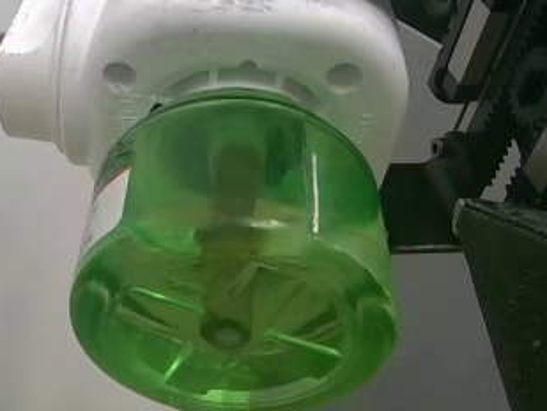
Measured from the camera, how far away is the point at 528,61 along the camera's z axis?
0.13 m

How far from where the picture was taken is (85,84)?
0.328 ft

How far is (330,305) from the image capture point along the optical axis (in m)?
0.09

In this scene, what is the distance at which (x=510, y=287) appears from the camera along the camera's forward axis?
95 mm

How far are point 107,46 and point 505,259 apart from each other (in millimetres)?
60

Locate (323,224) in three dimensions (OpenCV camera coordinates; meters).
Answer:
(0.006, 0.002, 0.087)

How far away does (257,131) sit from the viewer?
91 millimetres

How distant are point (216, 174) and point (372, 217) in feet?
0.07

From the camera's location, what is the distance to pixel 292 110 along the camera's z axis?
9.3 centimetres

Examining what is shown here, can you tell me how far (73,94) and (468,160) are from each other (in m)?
0.09

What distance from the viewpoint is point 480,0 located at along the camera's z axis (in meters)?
0.13

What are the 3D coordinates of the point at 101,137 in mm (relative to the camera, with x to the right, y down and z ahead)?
(-27, -11, 106)

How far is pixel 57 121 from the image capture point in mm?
107

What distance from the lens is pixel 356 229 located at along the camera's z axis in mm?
90

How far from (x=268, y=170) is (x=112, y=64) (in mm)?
29

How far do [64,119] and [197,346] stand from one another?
0.133 feet

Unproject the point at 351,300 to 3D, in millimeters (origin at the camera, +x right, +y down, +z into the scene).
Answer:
(9, 12, 89)
